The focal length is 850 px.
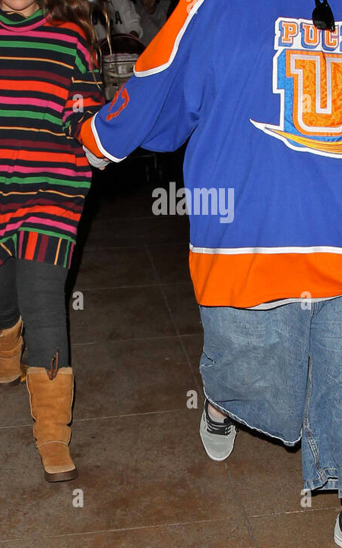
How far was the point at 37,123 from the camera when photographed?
3.55 m

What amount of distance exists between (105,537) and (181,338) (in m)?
1.99

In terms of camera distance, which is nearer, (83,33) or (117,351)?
(83,33)

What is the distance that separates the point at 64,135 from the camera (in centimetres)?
357

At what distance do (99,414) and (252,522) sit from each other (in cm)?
117

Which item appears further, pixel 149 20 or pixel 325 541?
pixel 149 20

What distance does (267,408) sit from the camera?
3.03m

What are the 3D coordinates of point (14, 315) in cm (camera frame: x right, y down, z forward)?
(-78, 20, 426)

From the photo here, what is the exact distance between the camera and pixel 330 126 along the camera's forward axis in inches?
101

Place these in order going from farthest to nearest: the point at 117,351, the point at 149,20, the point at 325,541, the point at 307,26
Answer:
the point at 149,20, the point at 117,351, the point at 325,541, the point at 307,26

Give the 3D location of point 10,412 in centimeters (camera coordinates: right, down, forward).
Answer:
(-79, 68, 422)

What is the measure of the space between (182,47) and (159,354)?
2421 mm

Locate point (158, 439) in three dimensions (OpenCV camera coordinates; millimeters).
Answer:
(-56, 755, 3915)

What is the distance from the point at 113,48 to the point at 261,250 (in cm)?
584

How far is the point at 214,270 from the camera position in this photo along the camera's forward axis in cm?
284

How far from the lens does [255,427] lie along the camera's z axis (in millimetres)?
3117

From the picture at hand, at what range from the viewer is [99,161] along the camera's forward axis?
311cm

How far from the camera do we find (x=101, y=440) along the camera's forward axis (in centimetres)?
394

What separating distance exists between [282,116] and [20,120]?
4.49 ft

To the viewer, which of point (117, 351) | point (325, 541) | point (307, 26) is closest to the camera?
point (307, 26)

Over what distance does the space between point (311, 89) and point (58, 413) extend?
71.0 inches

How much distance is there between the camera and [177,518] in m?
3.30

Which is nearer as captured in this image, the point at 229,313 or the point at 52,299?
the point at 229,313
